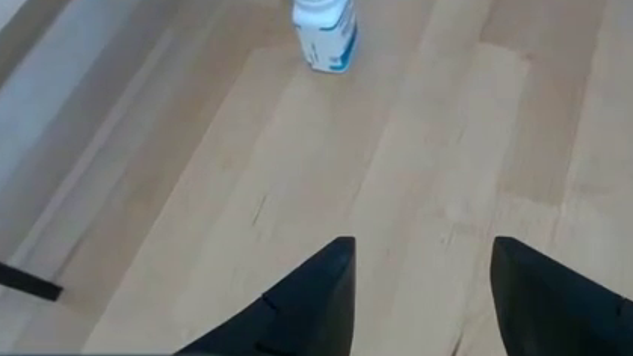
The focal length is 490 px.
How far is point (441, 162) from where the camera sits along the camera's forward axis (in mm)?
362

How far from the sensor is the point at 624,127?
342mm

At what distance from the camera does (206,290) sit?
358 mm

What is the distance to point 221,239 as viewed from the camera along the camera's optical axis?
0.373 metres

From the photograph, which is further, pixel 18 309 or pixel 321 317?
pixel 18 309

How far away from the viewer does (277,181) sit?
0.385 m

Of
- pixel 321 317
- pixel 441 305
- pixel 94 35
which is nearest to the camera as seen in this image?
pixel 321 317

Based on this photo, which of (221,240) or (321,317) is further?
(221,240)

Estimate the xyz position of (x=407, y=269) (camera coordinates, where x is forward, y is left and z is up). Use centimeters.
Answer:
(33.3, -6.3, -6.3)

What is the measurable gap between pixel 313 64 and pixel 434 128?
117mm

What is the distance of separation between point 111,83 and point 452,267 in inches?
13.42

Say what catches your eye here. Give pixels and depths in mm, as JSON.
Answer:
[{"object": "lone white bottle", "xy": [321, 15], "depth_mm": 364}]

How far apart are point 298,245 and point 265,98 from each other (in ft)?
0.444

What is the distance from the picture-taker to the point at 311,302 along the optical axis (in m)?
0.076

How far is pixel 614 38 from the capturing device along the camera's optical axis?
378 millimetres

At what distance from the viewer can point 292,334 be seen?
67 millimetres

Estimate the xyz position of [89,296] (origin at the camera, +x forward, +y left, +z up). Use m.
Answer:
(0.374, 0.162, -0.086)

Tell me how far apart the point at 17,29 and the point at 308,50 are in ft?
0.636
